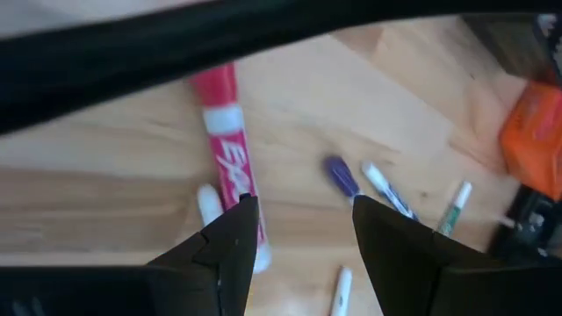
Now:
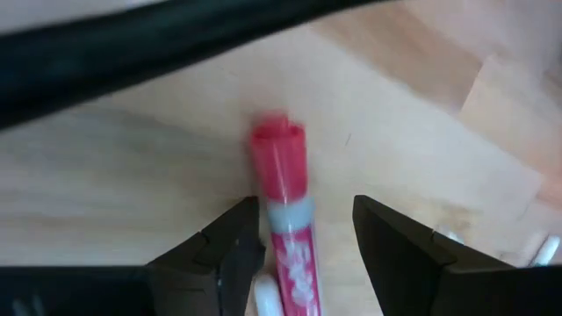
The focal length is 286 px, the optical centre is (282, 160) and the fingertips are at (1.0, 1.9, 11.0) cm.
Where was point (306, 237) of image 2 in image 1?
[241, 142]
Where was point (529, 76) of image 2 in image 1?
[431, 31]
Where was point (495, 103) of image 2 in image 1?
[404, 51]
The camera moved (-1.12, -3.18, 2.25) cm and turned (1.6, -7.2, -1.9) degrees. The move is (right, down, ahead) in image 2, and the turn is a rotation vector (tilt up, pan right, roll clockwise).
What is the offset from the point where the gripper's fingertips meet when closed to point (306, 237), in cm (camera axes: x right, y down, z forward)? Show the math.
Same point in image 1: (241, 142)
Lens distortion: small
Corrected for the turn = (241, 142) rotated by (-1.6, 7.2, 1.9) degrees = (278, 149)
Parallax in y = 149 - 237 = -88 px
Pixels from centre = 149 - 160 = -11 px
Depth = (focal length * move down - pixels from centre * move ahead) / parallax = (286 * (-3.18) - (-11) * 2.25) / (-88) = (-909.48 - (-24.75)) / (-88) = -884.73 / (-88) = 10.1 cm
Right of the camera = (x - centre x) * depth / focal length = (306 - 282) * 10.1 / 286 = 0.8 cm
Down from the camera = (y - centre y) * depth / focal length = (237 - 160) * 10.1 / 286 = 2.7 cm
Offset = (right, down, depth) - fingertips = (0.8, 2.7, 10.1) - (1.0, 1.9, 11.0) = (-0.2, 0.8, -0.9) cm
Would the fingertips close on that exact spot? yes
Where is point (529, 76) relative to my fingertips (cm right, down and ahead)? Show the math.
Same point in image 1: (431, 31)
Lens distortion: small
Corrected for the turn = (431, 31) rotated by (-1.6, 7.2, 1.9) degrees = (482, 37)
Parallax in x = 482 - 529 = -47 px
Pixels from centre = 482 - 282 = 200 px
Depth = (focal length * move right - pixels from centre * move ahead) / parallax = (286 * (-1.12) - 200 * 2.25) / (-47) = (-320.32 - 450) / (-47) = -770.32 / (-47) = 16.4 cm
Right of the camera ≈ 14.3 cm
Down from the camera ≈ -4.9 cm
Offset = (right, down, depth) - fingertips = (14.3, -4.9, 16.4) - (1.0, 1.9, 11.0) = (13.3, -6.8, 5.4) cm
Would the fingertips close on that exact spot? no
